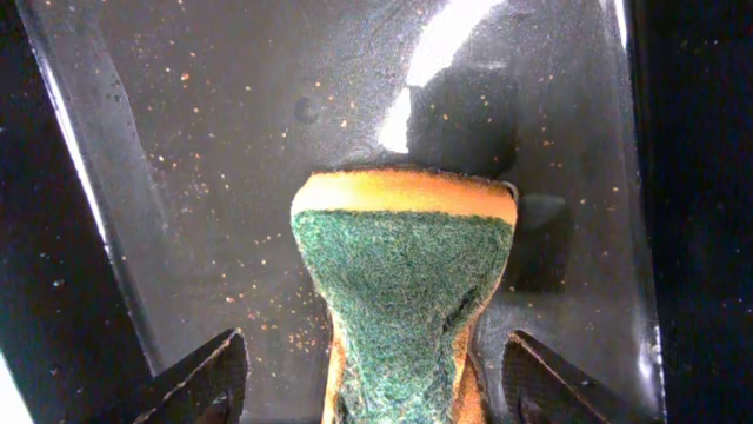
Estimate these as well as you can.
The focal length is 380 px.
**Give me the side offset to the soft orange-and-green scouring sponge, measured from the fingertips. Report lengths in inches.**
Right 0.3 inches

**Measure how far the soft orange-and-green scouring sponge sits above or below the gripper's centerline in the wrist view.
[A] up 1.2 inches
[B] down 1.2 inches**
A

**How far forward until the jaws are level with the soft orange-and-green scouring sponge (inches)?**
0.3 inches

